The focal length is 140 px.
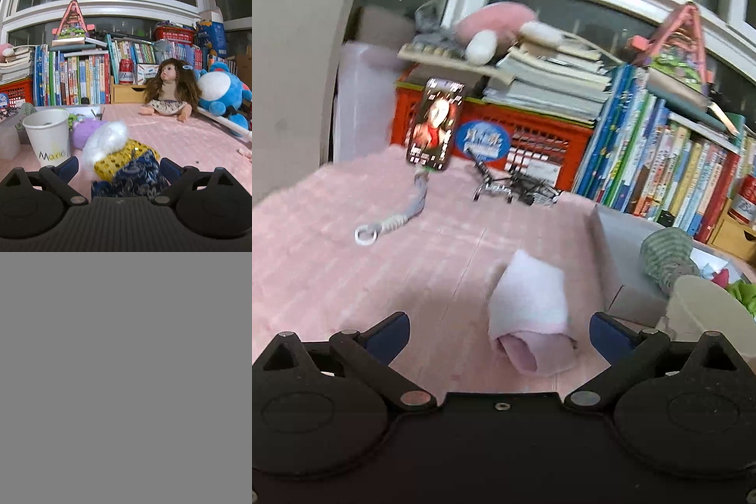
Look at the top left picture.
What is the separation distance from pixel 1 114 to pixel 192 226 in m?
0.679

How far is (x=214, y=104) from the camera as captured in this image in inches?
14.79

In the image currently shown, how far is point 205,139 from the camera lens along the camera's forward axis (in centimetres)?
32.8

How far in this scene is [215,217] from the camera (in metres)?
0.040

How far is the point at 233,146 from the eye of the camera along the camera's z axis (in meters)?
0.288

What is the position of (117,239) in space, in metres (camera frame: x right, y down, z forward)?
(-0.002, 0.037, 0.036)

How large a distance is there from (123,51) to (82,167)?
588 millimetres

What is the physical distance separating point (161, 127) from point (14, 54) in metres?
0.712

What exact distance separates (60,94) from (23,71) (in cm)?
21.2

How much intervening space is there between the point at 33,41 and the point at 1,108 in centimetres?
51.9

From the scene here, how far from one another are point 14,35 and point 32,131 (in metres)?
0.980

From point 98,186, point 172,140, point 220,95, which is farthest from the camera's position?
point 220,95

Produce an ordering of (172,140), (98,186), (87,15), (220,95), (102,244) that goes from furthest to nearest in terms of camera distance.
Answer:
(87,15) → (220,95) → (172,140) → (98,186) → (102,244)

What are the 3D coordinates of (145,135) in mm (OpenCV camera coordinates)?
(48, 24, 349)

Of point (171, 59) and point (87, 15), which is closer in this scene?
point (171, 59)

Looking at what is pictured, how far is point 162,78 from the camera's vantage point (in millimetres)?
509

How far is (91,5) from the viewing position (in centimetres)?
59.1

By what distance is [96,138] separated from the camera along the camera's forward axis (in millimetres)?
211

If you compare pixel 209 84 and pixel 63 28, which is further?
pixel 63 28

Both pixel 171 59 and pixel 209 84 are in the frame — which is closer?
pixel 209 84

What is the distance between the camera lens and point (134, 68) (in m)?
0.607

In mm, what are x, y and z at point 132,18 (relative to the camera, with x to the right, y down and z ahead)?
(48, -649, 700)

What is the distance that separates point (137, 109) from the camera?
55.2 cm
